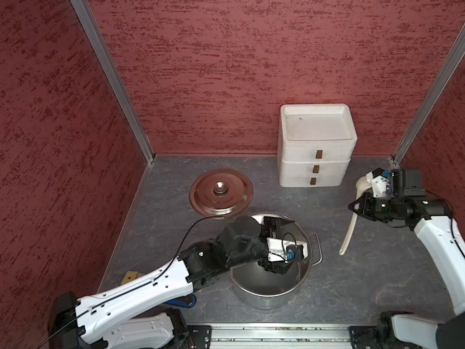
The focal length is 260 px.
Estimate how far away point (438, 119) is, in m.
1.005
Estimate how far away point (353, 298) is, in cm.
83.8
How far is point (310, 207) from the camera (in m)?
1.056
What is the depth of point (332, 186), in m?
1.118
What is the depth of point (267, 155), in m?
1.261
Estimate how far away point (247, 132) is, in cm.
116.7
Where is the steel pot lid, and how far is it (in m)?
(217, 193), 1.080 m
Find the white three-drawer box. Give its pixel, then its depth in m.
(316, 143), 0.933 m
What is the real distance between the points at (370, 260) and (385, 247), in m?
0.078
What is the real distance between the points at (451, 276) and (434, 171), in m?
0.700
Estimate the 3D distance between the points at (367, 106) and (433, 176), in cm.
38.1
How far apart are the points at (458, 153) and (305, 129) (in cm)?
53.4
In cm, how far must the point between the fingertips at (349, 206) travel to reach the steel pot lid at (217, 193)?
53.6
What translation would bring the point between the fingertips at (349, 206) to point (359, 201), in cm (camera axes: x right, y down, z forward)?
1.5, -2.1, -4.3
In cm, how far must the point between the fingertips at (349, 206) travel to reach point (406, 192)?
21.5
